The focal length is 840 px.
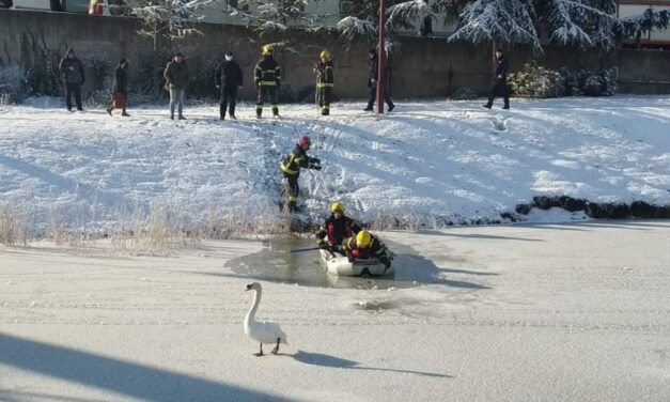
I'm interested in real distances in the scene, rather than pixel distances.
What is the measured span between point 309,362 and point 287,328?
1.22 meters

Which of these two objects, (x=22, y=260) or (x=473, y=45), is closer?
(x=22, y=260)

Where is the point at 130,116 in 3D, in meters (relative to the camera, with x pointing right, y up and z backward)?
(-5.24, 2.18, -21.62)

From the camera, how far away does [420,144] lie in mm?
20625

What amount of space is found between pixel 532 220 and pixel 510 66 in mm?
10895

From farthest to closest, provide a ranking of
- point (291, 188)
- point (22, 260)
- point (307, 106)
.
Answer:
point (307, 106), point (291, 188), point (22, 260)

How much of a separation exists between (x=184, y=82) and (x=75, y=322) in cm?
1176

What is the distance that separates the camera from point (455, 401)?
7465 millimetres

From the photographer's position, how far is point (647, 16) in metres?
28.6

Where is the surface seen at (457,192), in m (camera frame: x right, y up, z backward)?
(2.77, 0.18, -18.97)

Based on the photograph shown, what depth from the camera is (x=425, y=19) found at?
96.5ft

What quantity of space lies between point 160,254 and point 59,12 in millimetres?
16759

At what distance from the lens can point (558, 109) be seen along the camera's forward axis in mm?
23125

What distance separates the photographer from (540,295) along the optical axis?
452 inches

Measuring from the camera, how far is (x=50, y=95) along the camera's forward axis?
26.5 m

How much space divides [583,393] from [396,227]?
10.0 meters

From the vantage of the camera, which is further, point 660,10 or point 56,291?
point 660,10

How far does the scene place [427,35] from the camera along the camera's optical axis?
99.4ft

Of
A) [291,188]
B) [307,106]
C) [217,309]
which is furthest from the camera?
[307,106]

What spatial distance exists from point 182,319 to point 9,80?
18842mm

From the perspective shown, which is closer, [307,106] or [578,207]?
[578,207]

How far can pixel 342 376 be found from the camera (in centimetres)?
804

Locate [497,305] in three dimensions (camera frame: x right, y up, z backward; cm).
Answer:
(212, -136, -1097)
